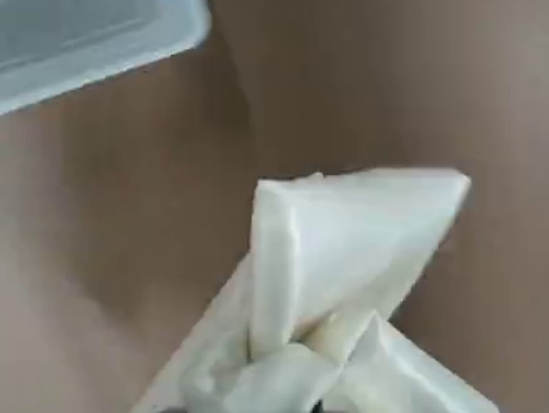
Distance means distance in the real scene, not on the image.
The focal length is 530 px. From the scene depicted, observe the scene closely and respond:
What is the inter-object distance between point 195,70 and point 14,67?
0.398ft

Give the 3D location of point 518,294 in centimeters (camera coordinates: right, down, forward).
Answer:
(28.5, 10.3, 60.1)

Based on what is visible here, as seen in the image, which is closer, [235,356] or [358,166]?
[235,356]

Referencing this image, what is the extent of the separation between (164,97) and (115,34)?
0.176 feet

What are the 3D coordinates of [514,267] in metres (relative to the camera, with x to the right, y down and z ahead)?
(0.272, 0.069, 0.583)

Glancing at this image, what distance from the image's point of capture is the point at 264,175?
444 millimetres

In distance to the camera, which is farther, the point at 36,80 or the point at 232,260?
the point at 232,260

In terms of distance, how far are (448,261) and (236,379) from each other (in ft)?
1.473

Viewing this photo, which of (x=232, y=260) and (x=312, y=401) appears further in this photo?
(x=232, y=260)

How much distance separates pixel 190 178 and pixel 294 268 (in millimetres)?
289

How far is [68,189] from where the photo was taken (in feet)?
1.304

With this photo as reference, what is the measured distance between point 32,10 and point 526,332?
24.04 inches

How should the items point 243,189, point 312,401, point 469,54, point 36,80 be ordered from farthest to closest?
point 469,54 → point 243,189 → point 36,80 → point 312,401

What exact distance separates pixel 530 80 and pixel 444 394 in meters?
0.433

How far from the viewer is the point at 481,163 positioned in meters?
0.515

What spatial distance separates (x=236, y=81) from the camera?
413 millimetres

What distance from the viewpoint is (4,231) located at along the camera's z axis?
39.2 cm

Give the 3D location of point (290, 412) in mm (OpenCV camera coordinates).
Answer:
(4, 49, 125)

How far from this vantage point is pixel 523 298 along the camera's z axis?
607 millimetres

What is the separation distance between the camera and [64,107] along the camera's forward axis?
37.9 centimetres

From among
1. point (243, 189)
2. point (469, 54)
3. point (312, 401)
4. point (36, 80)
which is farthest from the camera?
point (469, 54)

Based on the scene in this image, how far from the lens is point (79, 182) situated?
0.399 m

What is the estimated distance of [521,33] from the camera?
18.98 inches
